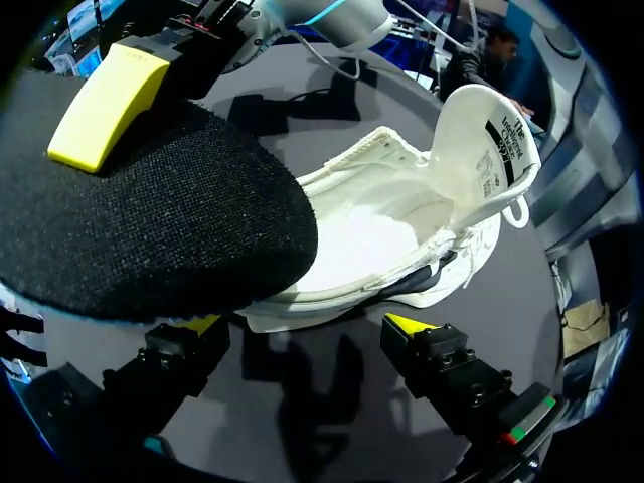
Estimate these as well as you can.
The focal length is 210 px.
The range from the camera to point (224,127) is 66 mm.
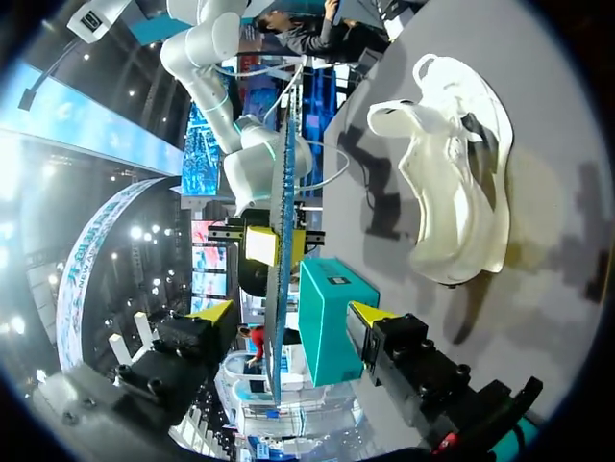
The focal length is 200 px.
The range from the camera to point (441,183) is 195 mm.
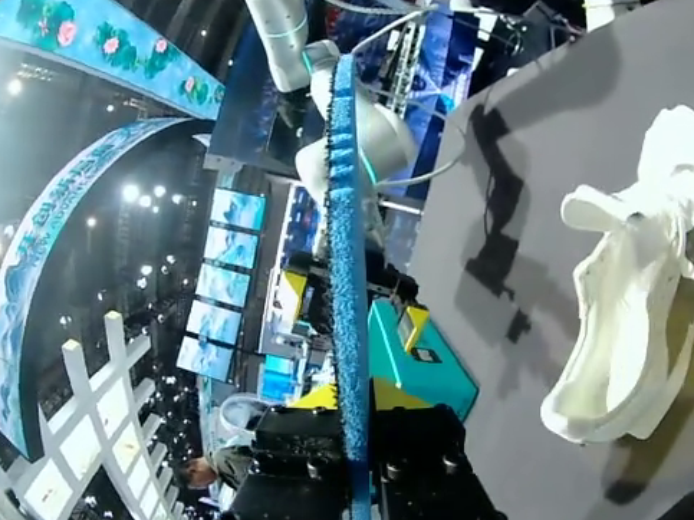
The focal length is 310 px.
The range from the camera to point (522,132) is 455 mm.
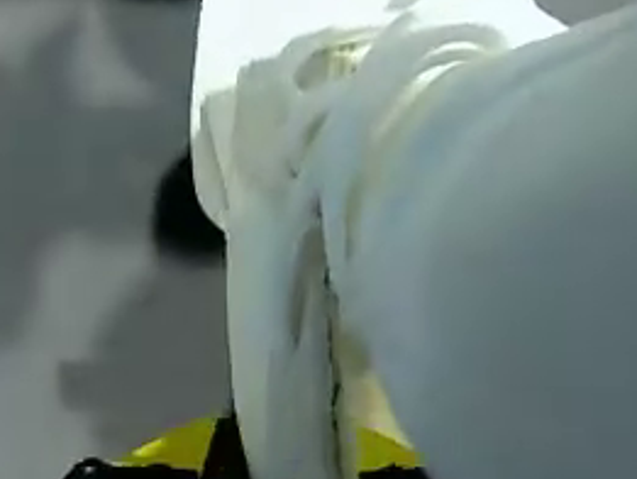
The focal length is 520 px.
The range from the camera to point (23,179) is 158 mm.
